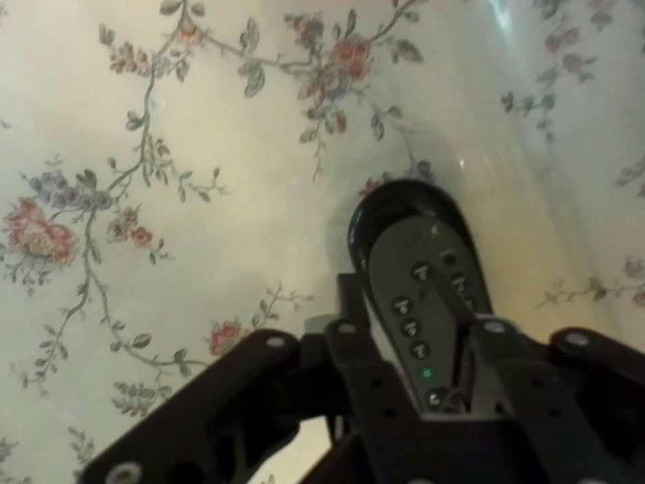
What is the depth value of the remote at [411, 231]? I need it in mm. Leave out the unit.
203
What is the depth value of the surface at [115, 142]? I need it in mm. Leave out the unit.
235
What is the depth value of the surface at [115, 216]? I need it in mm. Leave out the unit.
238
